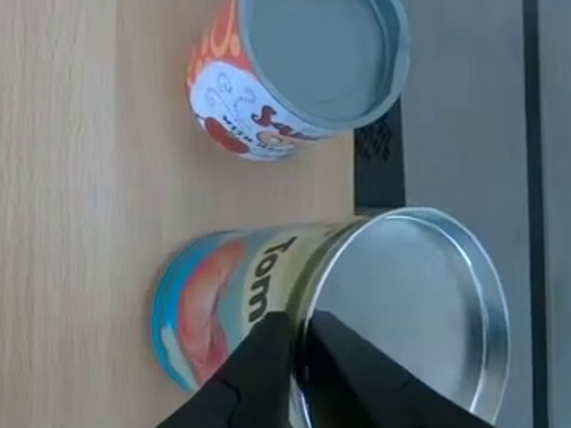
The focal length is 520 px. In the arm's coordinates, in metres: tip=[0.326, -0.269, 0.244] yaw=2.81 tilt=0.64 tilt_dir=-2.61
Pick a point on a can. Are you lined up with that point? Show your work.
Can: at (296, 77)
Spot straight below the gripper: (204, 327)
Error right in the picture ≈ 0.026 m
Error up in the picture ≈ 0.081 m
Picture right, in the arm's axes = (cos(yaw), sin(yaw)) = (cos(2.81), sin(2.81)) = (-0.946, 0.326)
Picture up, in the arm's axes = (-sin(yaw), cos(yaw)) = (-0.326, -0.946)
Move = error right · picture right + error up · picture up = 0.026 · (-0.946, 0.326) + 0.081 · (-0.326, -0.946) = (-0.051, -0.068) m
Target = tip + move = (0.326, -0.269) + (-0.051, -0.068) = (0.275, -0.337) m
Length of the move = √((-0.051)² + (-0.068)²) = 0.085 m
Lined up (within 0.02 m)? 0.085 ≥ 0.02, so no
